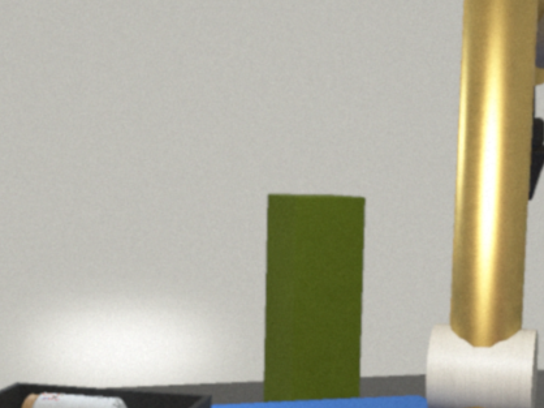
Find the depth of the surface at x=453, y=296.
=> It's roughly 1.15 m from the lens.
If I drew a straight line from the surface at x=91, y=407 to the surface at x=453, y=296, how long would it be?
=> That's roughly 0.52 m.
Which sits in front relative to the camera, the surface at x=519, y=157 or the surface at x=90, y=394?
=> The surface at x=519, y=157 sits closer.
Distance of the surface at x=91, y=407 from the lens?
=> The depth is 1.36 m.
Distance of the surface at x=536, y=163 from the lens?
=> I'd estimate 1.47 m.
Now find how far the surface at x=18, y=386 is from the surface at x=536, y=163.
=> Roughly 0.81 m in a straight line.
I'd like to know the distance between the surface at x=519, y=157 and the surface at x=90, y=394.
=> Close to 0.71 m.
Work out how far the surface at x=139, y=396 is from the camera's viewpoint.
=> Roughly 1.45 m from the viewpoint.
